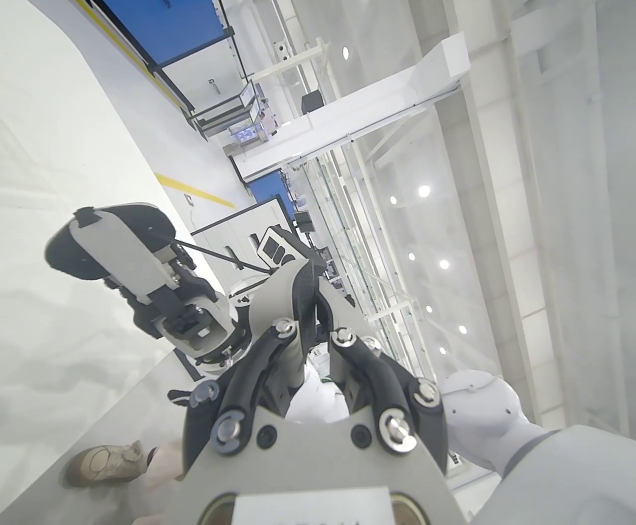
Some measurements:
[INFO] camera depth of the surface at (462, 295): 3.55 metres
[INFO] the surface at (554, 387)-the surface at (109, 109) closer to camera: the surface at (109, 109)
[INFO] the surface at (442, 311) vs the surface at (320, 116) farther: the surface at (442, 311)
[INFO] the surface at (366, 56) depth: 3.16 metres
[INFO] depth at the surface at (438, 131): 2.79 metres
